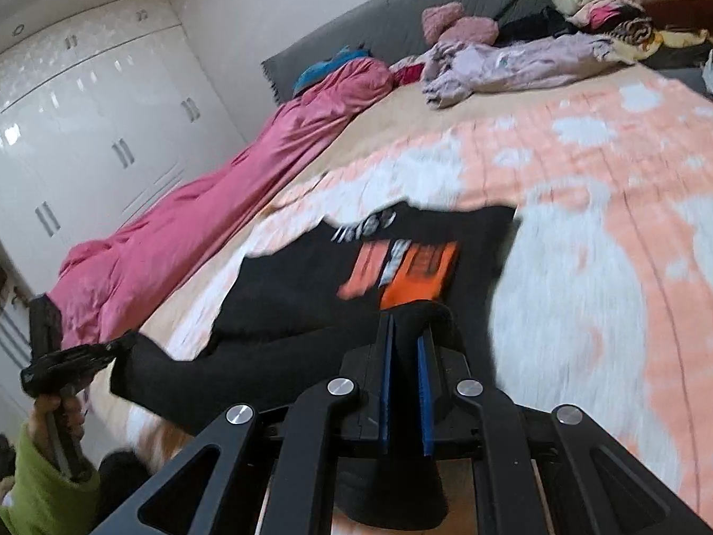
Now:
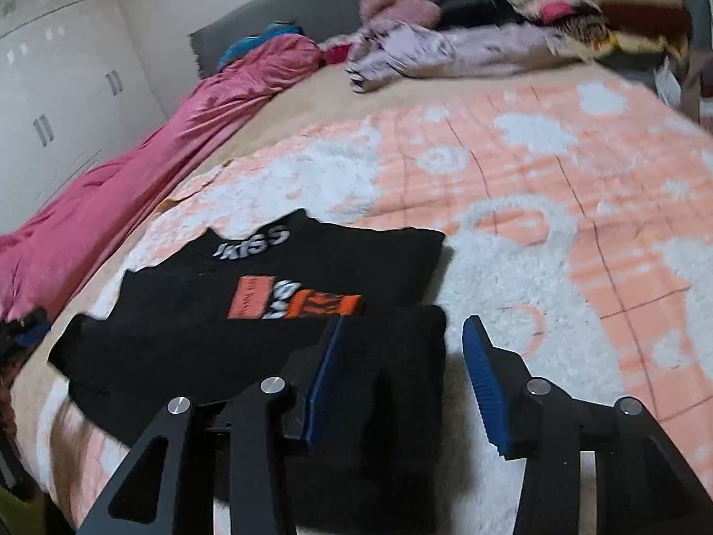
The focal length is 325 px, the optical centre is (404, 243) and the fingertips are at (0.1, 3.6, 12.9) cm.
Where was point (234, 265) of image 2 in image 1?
[350, 244]
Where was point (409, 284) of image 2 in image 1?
[490, 242]
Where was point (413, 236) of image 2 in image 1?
[491, 212]
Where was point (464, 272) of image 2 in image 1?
[530, 230]
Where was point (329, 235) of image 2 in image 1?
[427, 217]
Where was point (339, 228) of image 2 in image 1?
[435, 212]
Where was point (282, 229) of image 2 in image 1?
[391, 214]
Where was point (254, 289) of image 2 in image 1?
[373, 253]
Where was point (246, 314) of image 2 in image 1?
[367, 271]
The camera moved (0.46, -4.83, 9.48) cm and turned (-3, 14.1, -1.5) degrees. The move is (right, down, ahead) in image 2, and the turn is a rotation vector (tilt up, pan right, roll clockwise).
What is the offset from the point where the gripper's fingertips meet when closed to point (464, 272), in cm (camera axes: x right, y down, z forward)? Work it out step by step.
Same point in image 1: (530, 230)
Lens distortion: small
With the camera's turn undone = (530, 230) rotated by (3, -14.1, 1.5) degrees = (445, 216)
Disparity in y = 216 − 272 = -56 px
Pixels from centre = 216 − 243 = -27 px
Depth = (focal length × move down − pixels from centre × move ahead) / disparity = (325 × (-4.83) − (-27) × 9.48) / (-56) = (-1569.75 − (-255.96)) / (-56) = -1313.79 / (-56) = 23.5 cm
Right of the camera = (x − centre x) × depth / focal length = (464 − 404) × 23.5 / 325 = 4.3 cm
Down from the camera = (y − centre y) × depth / focal length = (272 − 243) × 23.5 / 325 = 2.1 cm
Offset = (right, down, depth) − fingertips = (4.3, 2.1, 23.5) − (0.1, 3.6, 12.9) = (4.2, -1.5, 10.6) cm
Is that point where the fingertips would close? no
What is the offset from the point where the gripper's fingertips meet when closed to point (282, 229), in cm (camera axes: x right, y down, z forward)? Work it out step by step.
Same point in image 1: (391, 214)
Lens distortion: small
With the camera's turn undone = (391, 214) rotated by (3, -14.1, 1.5) degrees = (309, 194)
Disparity in y = 194 − 229 = -35 px
Pixels from centre = 194 − 243 = -49 px
Depth = (focal length × move down − pixels from centre × move ahead) / disparity = (325 × (-4.83) − (-49) × 9.48) / (-35) = (-1569.75 − (-464.52)) / (-35) = -1105.23 / (-35) = 31.6 cm
Right of the camera ≈ -12.5 cm
Down from the camera ≈ -1.4 cm
Offset = (right, down, depth) − fingertips = (-12.5, -1.4, 31.6) − (0.1, 3.6, 12.9) = (-12.6, -5.0, 18.7) cm
Is that point where the fingertips would close? no
